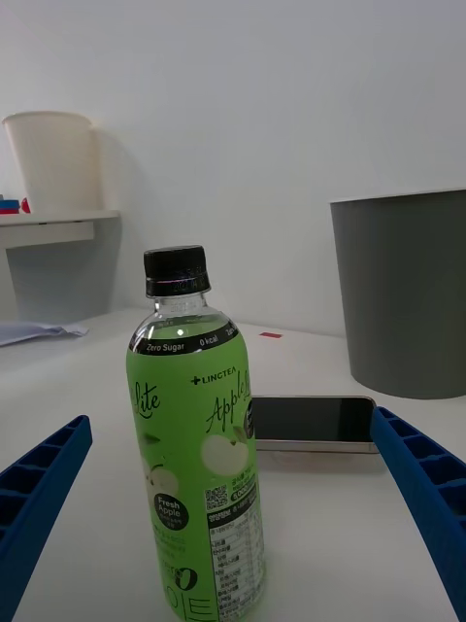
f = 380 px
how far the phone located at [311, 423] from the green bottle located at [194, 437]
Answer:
Around 18.3 cm.
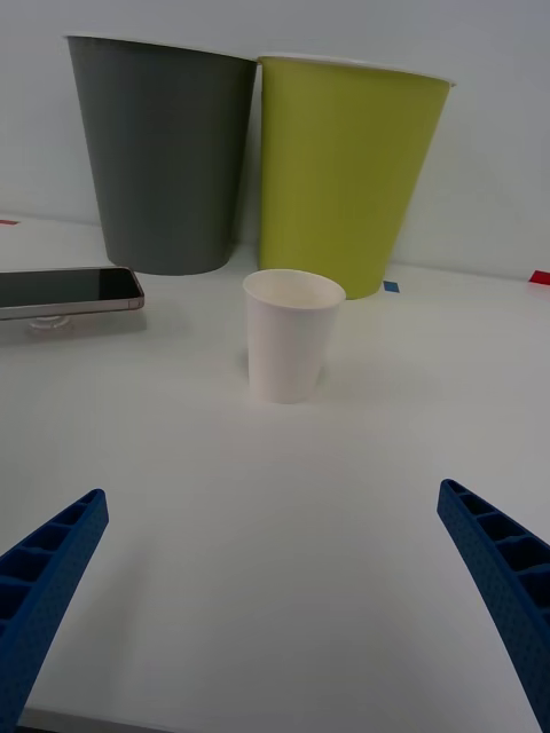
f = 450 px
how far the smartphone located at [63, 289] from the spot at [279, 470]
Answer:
Around 24.4 cm.
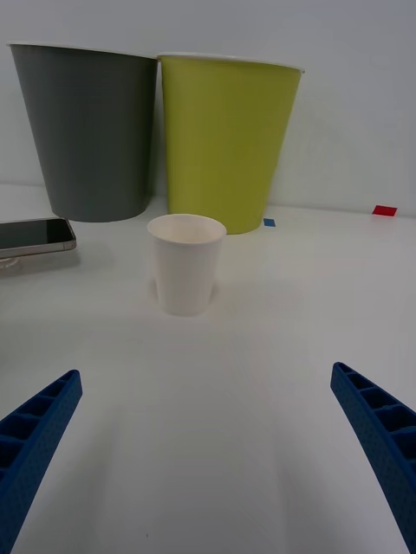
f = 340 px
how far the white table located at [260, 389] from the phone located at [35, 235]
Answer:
Around 29.3 cm.
